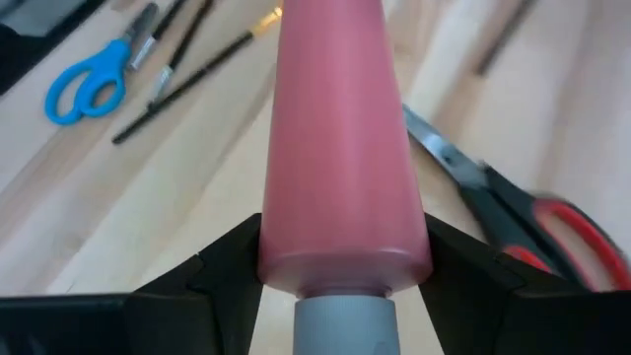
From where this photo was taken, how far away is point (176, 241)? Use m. Depth: 0.191 m.
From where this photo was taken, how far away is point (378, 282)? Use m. Depth: 0.079 m.
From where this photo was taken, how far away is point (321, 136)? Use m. Depth: 0.088 m.
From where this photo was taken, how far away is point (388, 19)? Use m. Depth: 0.260 m.
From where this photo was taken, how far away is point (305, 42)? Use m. Depth: 0.108 m.
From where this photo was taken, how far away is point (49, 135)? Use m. Depth: 0.226 m.
